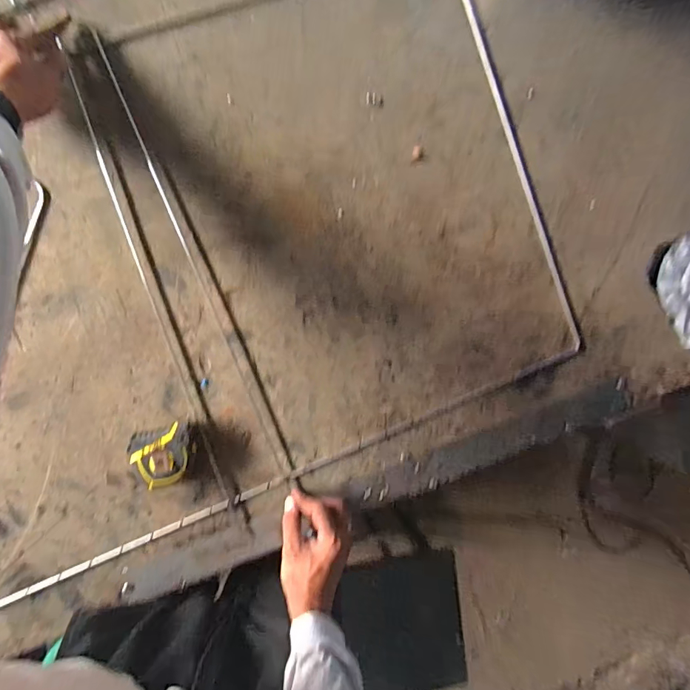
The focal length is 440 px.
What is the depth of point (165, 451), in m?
0.49
